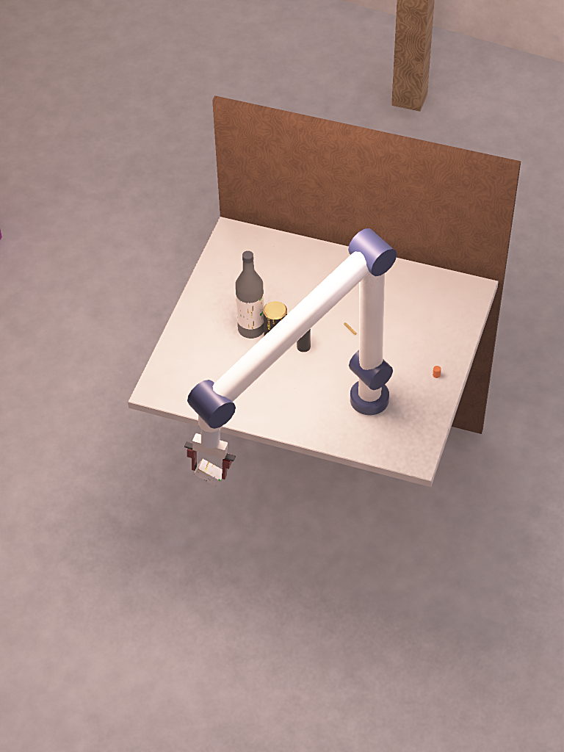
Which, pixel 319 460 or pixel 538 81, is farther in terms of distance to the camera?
pixel 538 81

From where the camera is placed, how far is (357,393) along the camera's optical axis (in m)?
4.20

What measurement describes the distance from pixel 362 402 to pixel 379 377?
0.403 feet

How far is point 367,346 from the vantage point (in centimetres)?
399.8

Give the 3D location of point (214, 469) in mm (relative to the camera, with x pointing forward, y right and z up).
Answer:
(3924, -168, -235)

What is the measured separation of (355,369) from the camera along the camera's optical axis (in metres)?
4.10

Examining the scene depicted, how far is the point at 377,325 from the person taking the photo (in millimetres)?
3935

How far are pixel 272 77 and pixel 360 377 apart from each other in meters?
2.43

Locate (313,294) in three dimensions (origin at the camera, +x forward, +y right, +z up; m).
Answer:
(3.724, 0.076, 0.193)

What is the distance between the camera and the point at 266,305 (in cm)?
428.3

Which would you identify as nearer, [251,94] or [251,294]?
[251,294]

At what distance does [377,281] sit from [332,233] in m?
0.83

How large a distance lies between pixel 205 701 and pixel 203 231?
187.5cm

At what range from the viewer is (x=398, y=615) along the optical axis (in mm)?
4690

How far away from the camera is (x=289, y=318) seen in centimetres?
371.7

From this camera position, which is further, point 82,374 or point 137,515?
point 82,374

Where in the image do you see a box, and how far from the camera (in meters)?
[208,472], 3.912 meters

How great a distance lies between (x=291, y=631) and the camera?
15.298 feet
